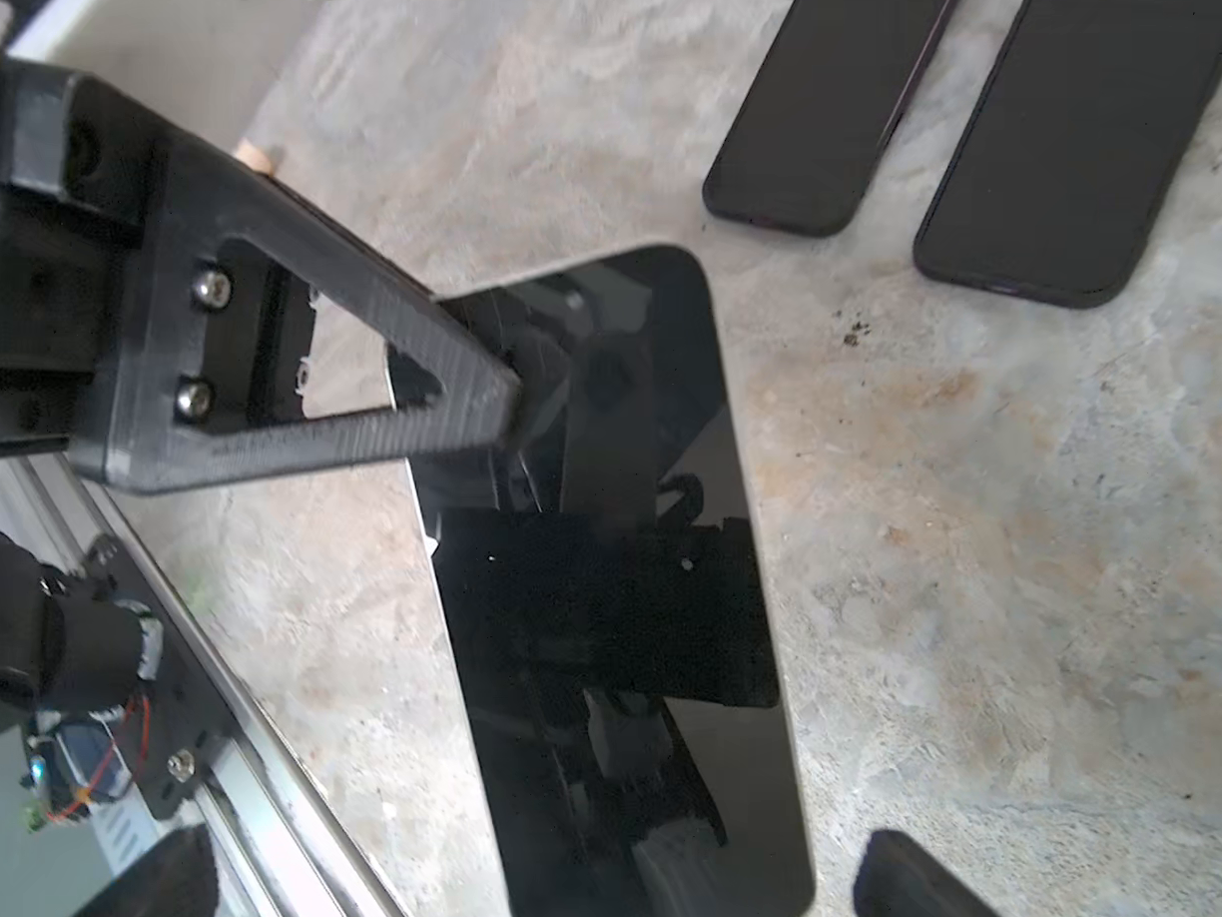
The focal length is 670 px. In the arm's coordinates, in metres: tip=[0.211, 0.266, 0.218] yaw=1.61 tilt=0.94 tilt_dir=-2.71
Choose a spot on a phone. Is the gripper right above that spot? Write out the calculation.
Phone: at (624, 588)
Going straight down, the gripper lands at: (659, 835)
Gap right in the image ≈ 0.004 m
Gap up in the image ≈ 0.047 m
Image right, in the arm's axes = (cos(yaw), sin(yaw)) = (cos(1.61), sin(1.61)) = (-0.039, 0.999)
Image up, in the arm's axes = (-sin(yaw), cos(yaw)) = (-0.999, -0.039)
Move = gap right · image right + gap up · image up = 0.004 · (-0.039, 0.999) + 0.047 · (-0.999, -0.039) = (-0.047, 0.002) m
New position = tip + move = (0.211, 0.266) + (-0.047, 0.002) = (0.164, 0.268) m
Distance to move = √((-0.047)² + 0.002²) = 0.047 m
Lined up (within 0.02 m)? 0.047 ≥ 0.02, so no
